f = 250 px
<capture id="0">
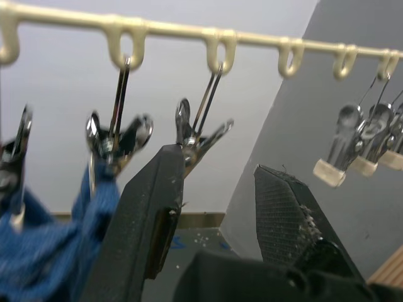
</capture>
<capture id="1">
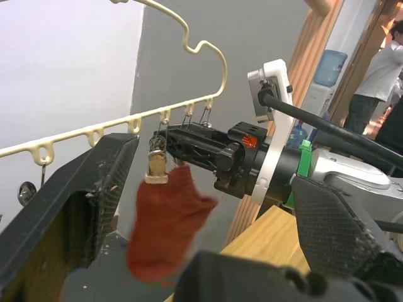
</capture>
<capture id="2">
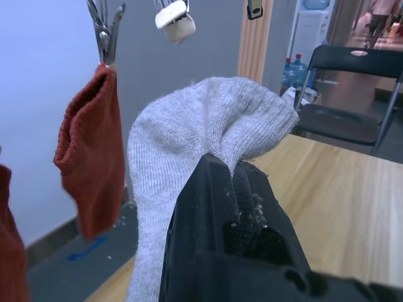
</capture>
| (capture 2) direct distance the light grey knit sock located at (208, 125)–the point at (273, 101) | 1.2 inches |
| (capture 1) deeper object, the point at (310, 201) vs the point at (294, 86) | the point at (294, 86) |
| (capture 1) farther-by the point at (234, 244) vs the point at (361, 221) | 16.5 inches |
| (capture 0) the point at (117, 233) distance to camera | 2.4 inches |
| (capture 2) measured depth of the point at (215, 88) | 4.6 inches |
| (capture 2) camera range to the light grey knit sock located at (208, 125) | 4.2 inches |
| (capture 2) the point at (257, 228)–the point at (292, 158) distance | 19.0 inches |
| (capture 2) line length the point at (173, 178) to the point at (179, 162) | 0.3 inches |
